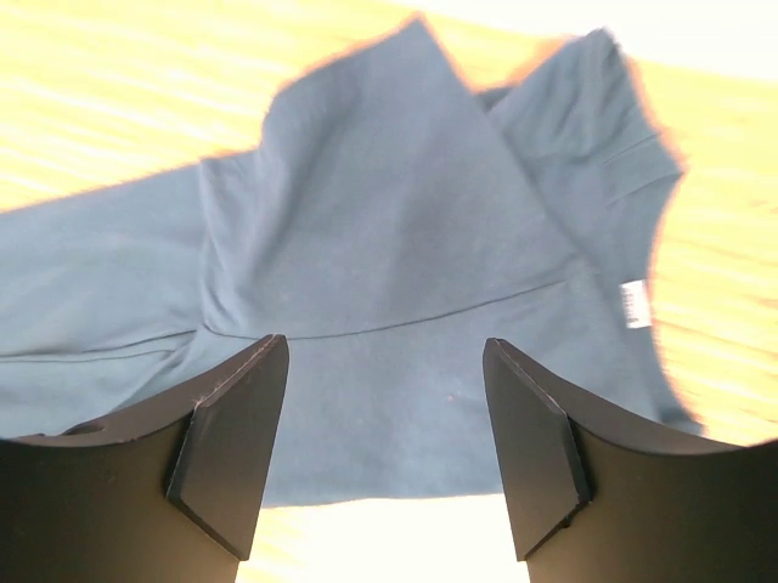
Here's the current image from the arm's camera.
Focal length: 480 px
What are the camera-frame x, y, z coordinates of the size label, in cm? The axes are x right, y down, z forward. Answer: (13.7, 0.0, 26.8)
